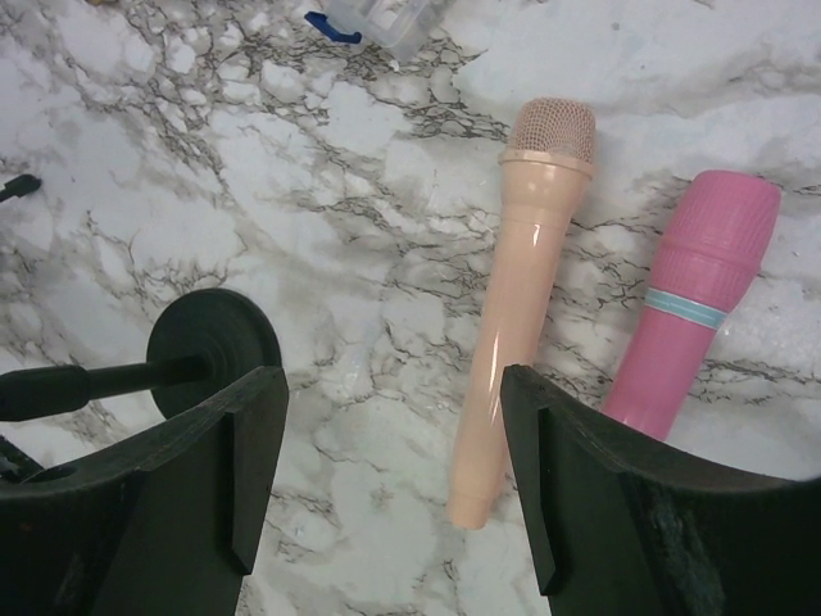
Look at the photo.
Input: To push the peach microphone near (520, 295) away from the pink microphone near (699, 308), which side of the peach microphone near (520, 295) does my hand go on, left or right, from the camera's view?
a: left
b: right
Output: b
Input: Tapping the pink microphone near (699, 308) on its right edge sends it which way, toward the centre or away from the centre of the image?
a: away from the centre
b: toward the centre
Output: b
